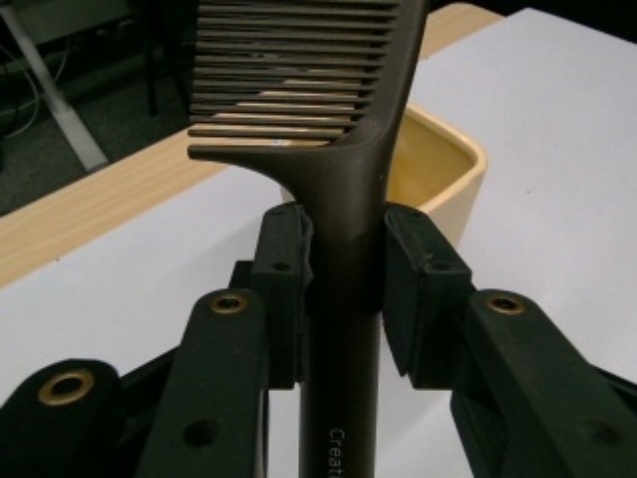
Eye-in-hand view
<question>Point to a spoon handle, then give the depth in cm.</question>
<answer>No spoon handle in view, so I can't say.</answer>
<question>Of the spot at pixel column 8, row 381 and the spot at pixel column 34, row 42, which has the smaller depth?</question>
<answer>The spot at pixel column 8, row 381 is closer.</answer>
<question>Next: the spot at pixel column 128, row 70 or the spot at pixel column 500, row 303, which is closer to the camera?</question>
<answer>The spot at pixel column 500, row 303 is nearer the lens.</answer>
<question>In terms of depth, which comes first from the camera: the spot at pixel column 100, row 140 or the cream square cup at column 432, row 166?</question>
<answer>The cream square cup at column 432, row 166 is closest.</answer>
